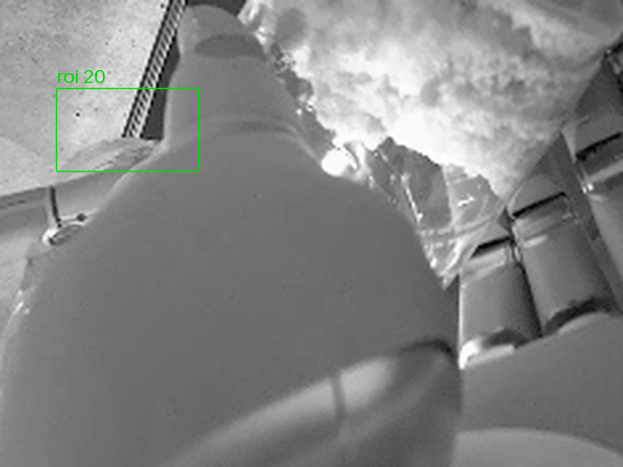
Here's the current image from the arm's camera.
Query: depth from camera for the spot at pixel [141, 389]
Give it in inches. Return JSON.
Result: {"result_in": 2.1}
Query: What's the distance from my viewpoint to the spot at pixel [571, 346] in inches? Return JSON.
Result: {"result_in": 2.4}
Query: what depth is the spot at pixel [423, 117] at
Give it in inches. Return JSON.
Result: {"result_in": 4.0}
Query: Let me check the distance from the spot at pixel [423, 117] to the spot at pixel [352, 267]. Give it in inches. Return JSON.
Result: {"result_in": 2.1}
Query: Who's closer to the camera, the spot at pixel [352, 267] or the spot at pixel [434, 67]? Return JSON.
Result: {"result": "spot at pixel [352, 267]"}
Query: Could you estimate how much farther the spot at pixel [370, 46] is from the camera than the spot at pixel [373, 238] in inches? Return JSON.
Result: {"result_in": 1.7}
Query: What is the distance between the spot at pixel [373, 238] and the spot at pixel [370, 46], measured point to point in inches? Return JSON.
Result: {"result_in": 2.0}
